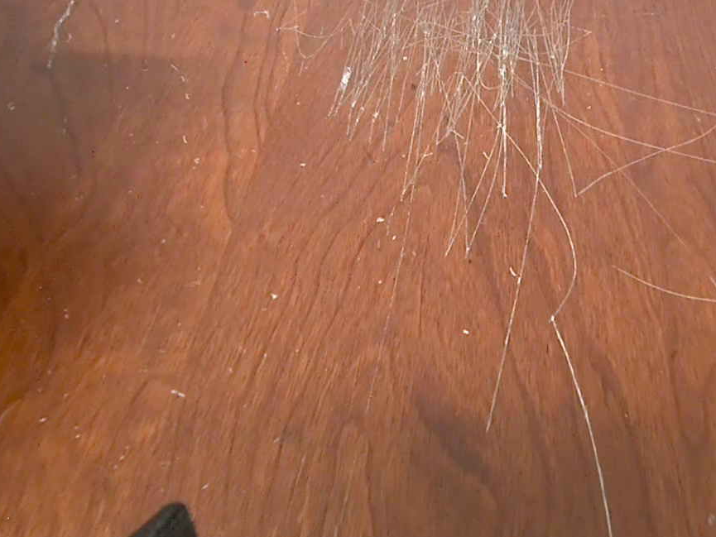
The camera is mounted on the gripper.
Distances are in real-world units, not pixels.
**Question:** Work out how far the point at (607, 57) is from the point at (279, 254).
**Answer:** Approximately 188 mm.

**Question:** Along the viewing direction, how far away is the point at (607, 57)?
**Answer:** Approximately 261 mm.

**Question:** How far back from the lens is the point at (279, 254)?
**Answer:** 218 mm, roughly.

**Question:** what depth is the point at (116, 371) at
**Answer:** It's roughly 201 mm from the lens.

